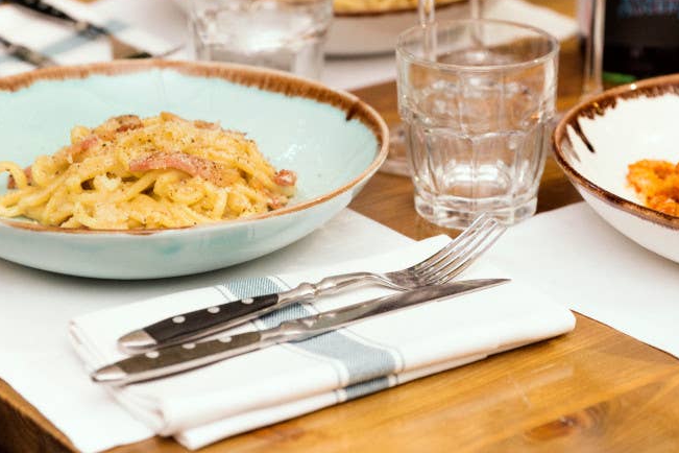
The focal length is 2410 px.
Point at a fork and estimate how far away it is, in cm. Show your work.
Position in the image: (325, 285)
Edges: (119, 346), (499, 237)
Span in the image = √((499 − 119)² + (346 − 237)²) = 395 px
Actual span ≈ 18.7 cm
Distance from the camera = focal length × actual span / span in the image = 2410 × 18.7 / 395 = 114.1 cm
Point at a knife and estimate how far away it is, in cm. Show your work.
Position in the image: (275, 335)
Edges: (92, 377), (508, 279)
Span in the image = √((508 − 92)² + (377 − 279)²) = 427 px
Actual span ≈ 19.3 cm
Distance from the camera = focal length × actual span / span in the image = 2410 × 19.3 / 427 = 108.9 cm
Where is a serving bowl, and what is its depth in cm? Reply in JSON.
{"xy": [143, 90], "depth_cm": 136.1}
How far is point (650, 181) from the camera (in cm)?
125.8
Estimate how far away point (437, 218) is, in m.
1.267
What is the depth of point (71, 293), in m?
1.172
